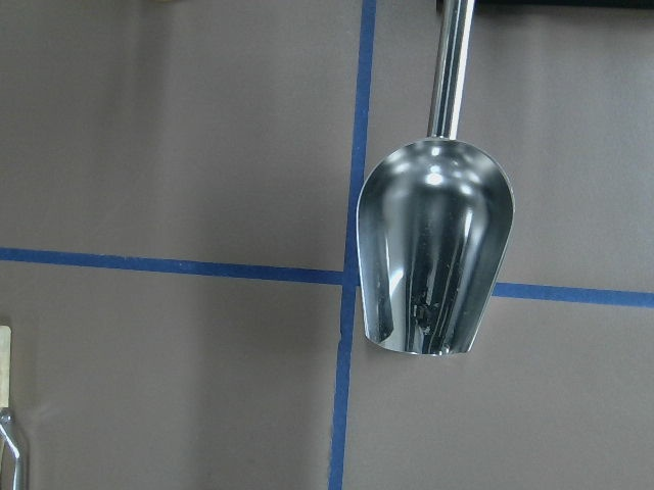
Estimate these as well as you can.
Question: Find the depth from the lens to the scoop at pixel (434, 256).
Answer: 31 cm

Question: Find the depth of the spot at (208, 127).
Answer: 35 cm

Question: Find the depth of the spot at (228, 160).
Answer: 35 cm

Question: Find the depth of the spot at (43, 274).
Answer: 36 cm

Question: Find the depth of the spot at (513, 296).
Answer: 33 cm

